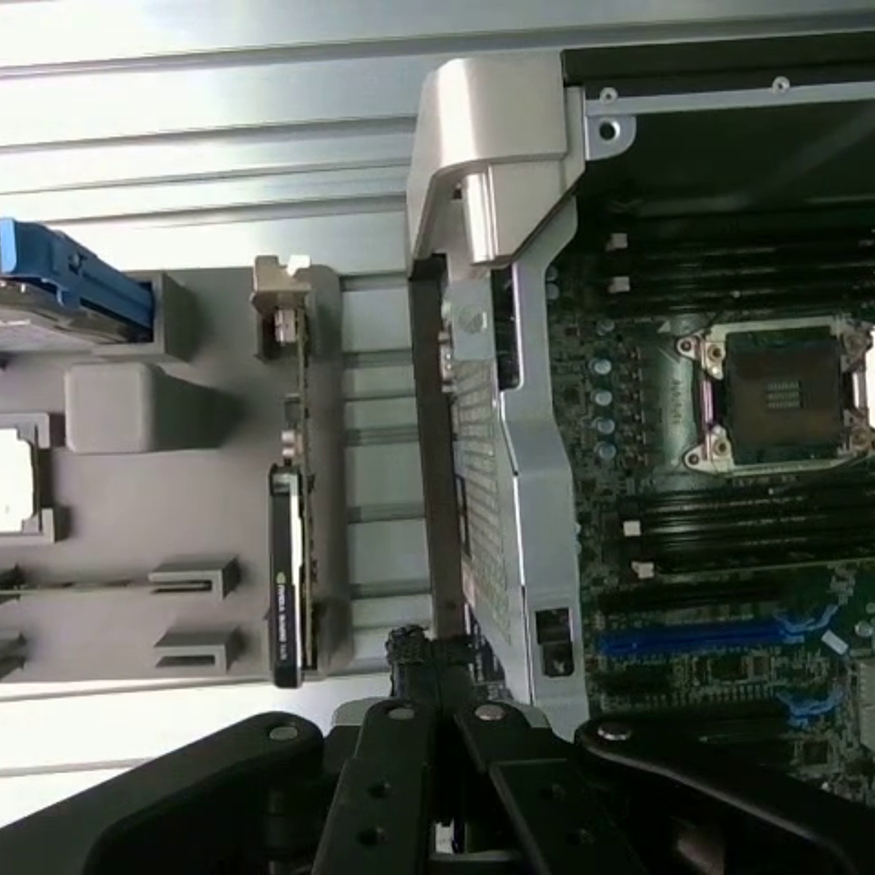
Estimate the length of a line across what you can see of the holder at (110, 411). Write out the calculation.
Physical size ≈ 2.8 cm
Opposite edges: (153, 364), (156, 451)
Size in the image = √((156 - 153)² + (451 - 364)²) = 87 px
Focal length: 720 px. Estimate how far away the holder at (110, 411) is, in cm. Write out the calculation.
Distance from the camera = focal length × physical size / size in the image = 720 × 2.8 / 87 = 23.2 cm
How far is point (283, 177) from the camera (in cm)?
36.8
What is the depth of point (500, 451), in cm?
21.9
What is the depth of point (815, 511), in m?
0.353
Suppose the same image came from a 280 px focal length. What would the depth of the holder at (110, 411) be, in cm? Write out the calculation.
Distance from the camera = focal length × physical size / size in the image = 280 × 2.8 / 87 = 9.0 cm
